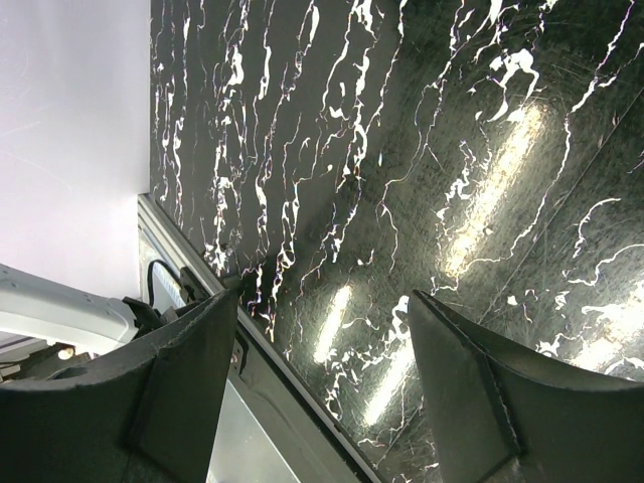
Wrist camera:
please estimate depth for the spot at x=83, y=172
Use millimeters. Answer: 672 millimeters.
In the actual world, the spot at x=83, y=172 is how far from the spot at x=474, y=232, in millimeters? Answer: 668 millimeters.
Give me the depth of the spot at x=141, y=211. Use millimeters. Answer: 768 millimeters.
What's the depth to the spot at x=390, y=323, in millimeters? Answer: 348 millimeters.
